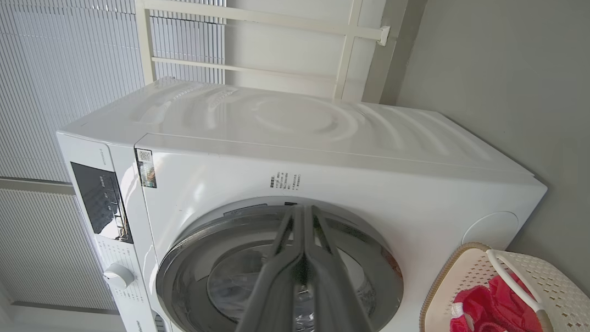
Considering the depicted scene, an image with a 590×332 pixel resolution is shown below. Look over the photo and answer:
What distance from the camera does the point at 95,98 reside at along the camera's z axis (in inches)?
53.12

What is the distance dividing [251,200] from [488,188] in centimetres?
41.5

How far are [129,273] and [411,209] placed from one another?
58.2cm

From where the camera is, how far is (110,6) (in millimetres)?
1170

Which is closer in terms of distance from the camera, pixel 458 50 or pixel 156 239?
pixel 156 239

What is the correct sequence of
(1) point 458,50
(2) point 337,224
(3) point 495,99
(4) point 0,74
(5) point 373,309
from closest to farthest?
(2) point 337,224 → (5) point 373,309 → (3) point 495,99 → (1) point 458,50 → (4) point 0,74

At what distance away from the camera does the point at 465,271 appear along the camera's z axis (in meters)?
0.516

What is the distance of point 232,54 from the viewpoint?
133.2 cm

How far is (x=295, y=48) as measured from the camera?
4.336ft

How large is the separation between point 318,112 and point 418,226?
1.288 ft

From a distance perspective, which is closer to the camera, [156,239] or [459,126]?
[156,239]

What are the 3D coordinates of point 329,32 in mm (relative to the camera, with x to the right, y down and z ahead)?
(154, -601, 1266)

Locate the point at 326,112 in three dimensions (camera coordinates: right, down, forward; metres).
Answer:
(0.084, -0.140, 0.737)

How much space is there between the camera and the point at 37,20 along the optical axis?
1188 millimetres

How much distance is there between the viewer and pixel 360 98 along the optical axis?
144.8 centimetres

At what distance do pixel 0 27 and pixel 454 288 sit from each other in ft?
6.706

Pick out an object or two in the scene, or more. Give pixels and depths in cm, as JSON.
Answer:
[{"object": "machine", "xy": [329, 137], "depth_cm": 55.3}, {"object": "clothes", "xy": [483, 324], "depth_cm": 41.2}]

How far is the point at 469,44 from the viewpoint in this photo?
0.796 meters
